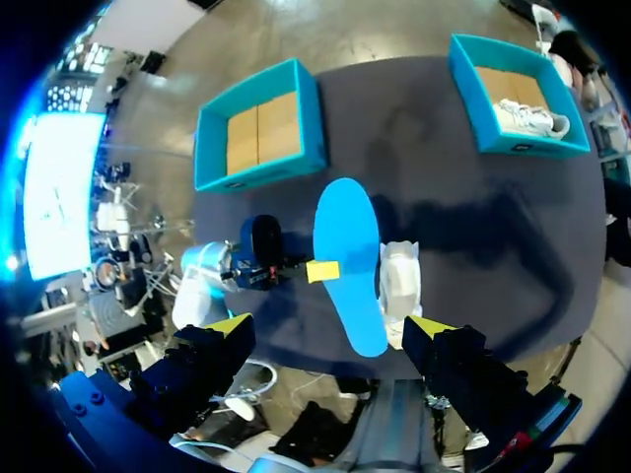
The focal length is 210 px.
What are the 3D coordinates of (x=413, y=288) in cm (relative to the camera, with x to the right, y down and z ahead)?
(17.8, 9.7, 40.8)

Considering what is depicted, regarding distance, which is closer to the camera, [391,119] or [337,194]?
[337,194]

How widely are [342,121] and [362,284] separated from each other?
441mm

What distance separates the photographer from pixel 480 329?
0.431 metres

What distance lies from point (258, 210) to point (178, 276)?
225.6 centimetres

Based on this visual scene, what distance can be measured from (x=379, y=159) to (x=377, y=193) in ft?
0.290

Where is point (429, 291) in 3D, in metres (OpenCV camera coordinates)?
(0.254, 0.124, 0.475)

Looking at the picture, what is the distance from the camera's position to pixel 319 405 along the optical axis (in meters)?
1.595

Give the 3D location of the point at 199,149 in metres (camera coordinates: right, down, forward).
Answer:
(-0.399, -0.287, 0.503)

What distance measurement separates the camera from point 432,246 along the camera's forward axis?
0.461m

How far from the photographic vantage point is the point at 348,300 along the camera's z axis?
272 millimetres

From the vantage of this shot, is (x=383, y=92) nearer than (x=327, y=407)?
Yes

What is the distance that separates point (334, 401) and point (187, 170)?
9.197 ft

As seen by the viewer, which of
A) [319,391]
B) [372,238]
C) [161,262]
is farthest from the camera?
[161,262]

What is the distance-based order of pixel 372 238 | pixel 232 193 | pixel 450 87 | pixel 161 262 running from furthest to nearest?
pixel 161 262 > pixel 232 193 > pixel 450 87 > pixel 372 238

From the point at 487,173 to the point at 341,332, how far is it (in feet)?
1.940

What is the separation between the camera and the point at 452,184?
42.5 cm

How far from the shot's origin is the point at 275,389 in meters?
1.743

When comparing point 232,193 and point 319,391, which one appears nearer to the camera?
point 232,193

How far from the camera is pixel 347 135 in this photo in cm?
49.2

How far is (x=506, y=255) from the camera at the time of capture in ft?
1.290

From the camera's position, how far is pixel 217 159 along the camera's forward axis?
23.01 inches

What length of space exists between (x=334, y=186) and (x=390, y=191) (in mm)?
259
